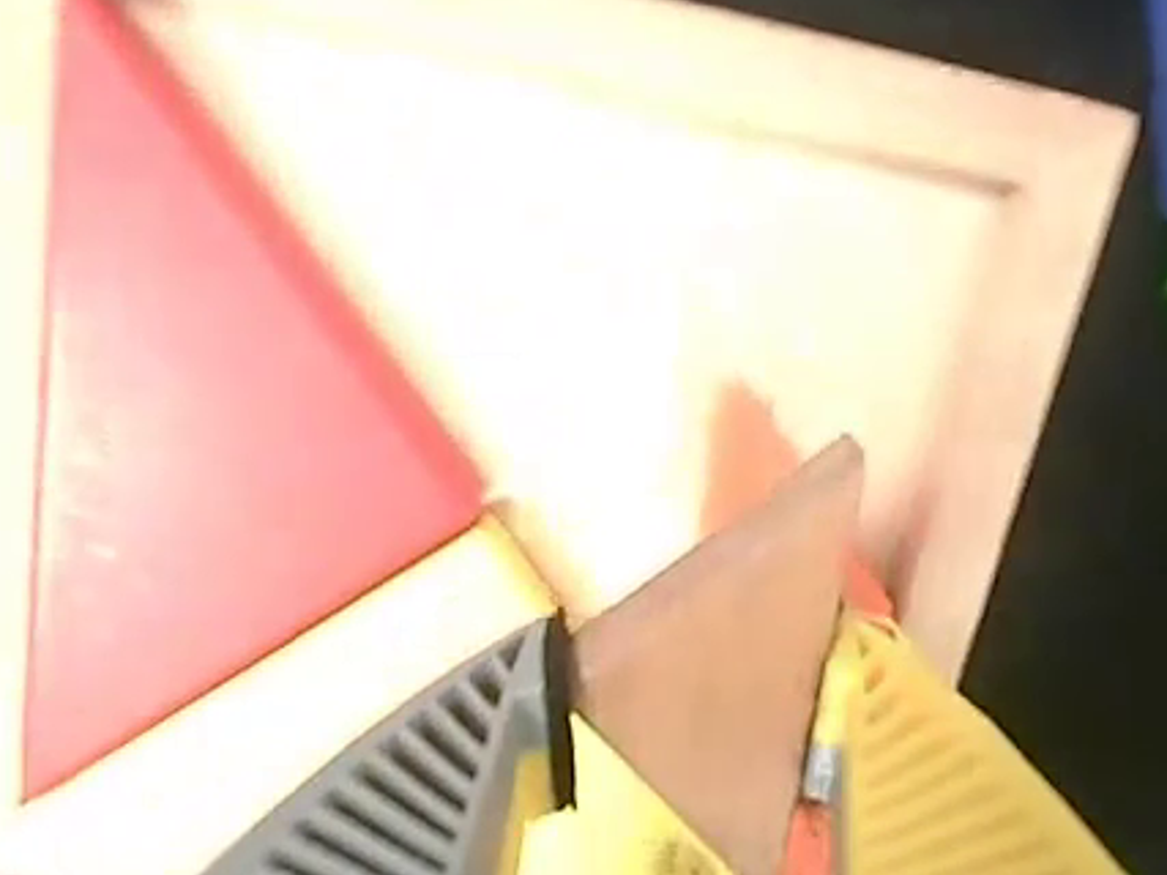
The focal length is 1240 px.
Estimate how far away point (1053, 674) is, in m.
0.161
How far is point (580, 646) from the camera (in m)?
0.127
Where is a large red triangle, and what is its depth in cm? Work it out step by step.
Position in the image: (200, 406)
Edges: (42, 384), (427, 403)
Size in the image = √((427 - 42)² + (403 - 384)²) = 385 px
Physical size ≈ 4.2 cm
Distance = focal length × physical size / size in the image = 1240 × 4.2 / 385 = 13.5 cm
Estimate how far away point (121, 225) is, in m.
0.134
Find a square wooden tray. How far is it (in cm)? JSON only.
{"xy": [528, 23], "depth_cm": 13.1}
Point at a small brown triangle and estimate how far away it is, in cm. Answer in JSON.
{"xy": [744, 600], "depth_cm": 12.3}
